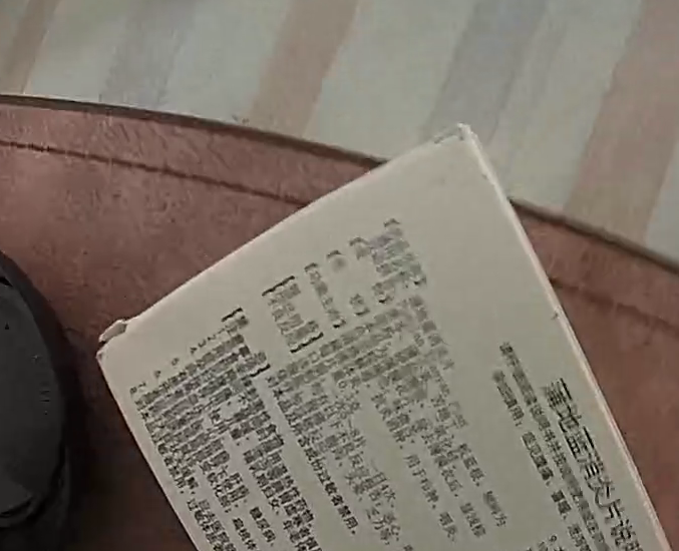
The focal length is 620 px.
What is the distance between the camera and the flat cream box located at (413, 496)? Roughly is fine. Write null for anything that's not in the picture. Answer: 9 centimetres
